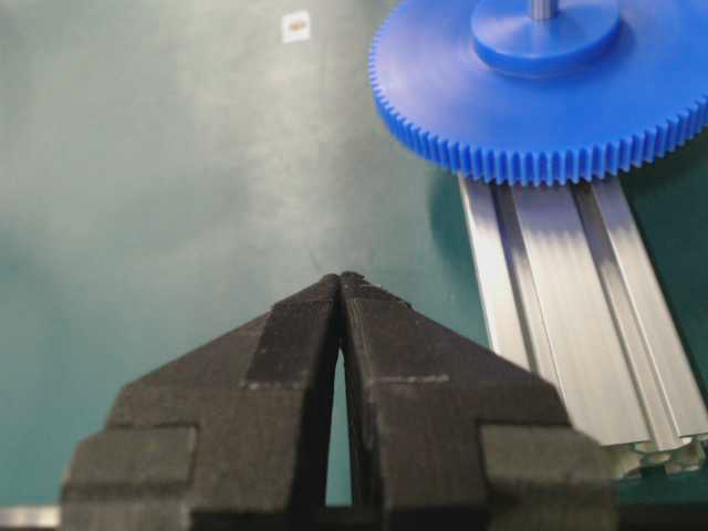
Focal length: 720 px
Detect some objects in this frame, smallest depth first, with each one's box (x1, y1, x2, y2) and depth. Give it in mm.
1. silver aluminum rail: [459, 176, 708, 477], 261 mm
2. blue plastic gear: [369, 0, 708, 185], 290 mm

